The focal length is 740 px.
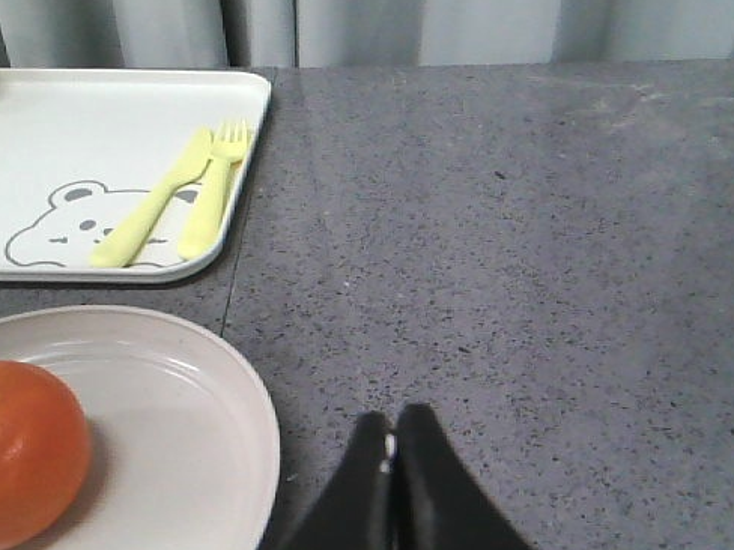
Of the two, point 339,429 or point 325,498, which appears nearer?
point 325,498

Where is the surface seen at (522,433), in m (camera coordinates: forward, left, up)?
(0.330, -0.069, -0.071)

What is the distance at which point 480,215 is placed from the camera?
466 mm

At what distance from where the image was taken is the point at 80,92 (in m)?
0.60

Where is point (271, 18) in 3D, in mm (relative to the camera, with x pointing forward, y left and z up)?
(630, 81, 218)

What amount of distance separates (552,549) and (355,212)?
0.25 metres

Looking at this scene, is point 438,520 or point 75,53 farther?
point 75,53

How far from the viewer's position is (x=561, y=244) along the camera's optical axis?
0.44 metres

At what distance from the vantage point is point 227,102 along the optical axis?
0.59 meters

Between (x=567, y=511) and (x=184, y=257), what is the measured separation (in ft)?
0.81

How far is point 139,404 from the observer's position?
346mm

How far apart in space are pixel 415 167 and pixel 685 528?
0.30 m

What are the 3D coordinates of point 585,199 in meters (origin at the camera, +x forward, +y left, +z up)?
(0.478, -0.143, 0.049)

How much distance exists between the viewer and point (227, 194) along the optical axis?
474 mm

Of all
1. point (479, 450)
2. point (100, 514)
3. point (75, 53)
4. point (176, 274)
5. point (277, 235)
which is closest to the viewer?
point (100, 514)

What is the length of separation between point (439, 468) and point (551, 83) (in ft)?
1.89

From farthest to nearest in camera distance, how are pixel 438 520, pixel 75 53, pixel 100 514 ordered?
pixel 75 53, pixel 100 514, pixel 438 520

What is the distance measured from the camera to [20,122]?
0.56 meters

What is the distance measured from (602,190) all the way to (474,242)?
0.11 meters

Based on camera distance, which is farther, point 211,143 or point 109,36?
point 109,36

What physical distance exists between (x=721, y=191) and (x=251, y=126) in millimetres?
330

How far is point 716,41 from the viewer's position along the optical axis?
653 mm

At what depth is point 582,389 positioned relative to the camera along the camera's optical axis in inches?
13.74
